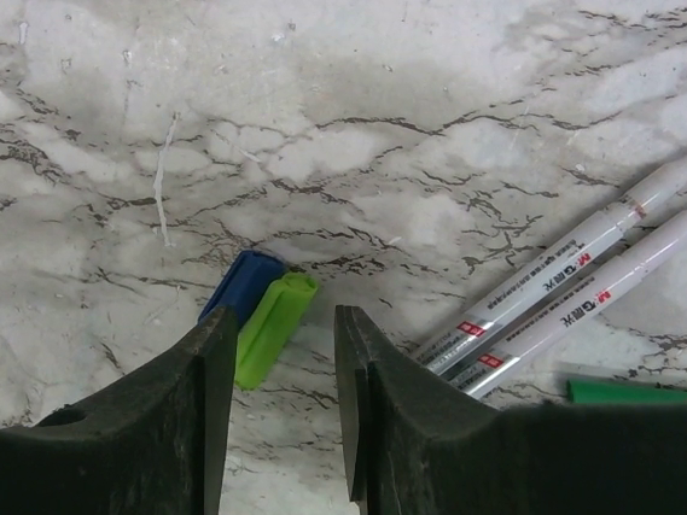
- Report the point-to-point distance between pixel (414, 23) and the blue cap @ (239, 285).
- roughly 3.6 inches
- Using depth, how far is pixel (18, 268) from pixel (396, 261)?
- roughly 5.2 inches
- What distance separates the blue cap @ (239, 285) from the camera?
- roughly 6.4 inches
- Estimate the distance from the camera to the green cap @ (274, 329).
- roughly 6.5 inches
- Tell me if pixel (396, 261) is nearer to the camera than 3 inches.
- no
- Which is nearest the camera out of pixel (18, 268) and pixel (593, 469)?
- pixel (593, 469)
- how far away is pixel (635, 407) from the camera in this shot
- roughly 1.4 inches
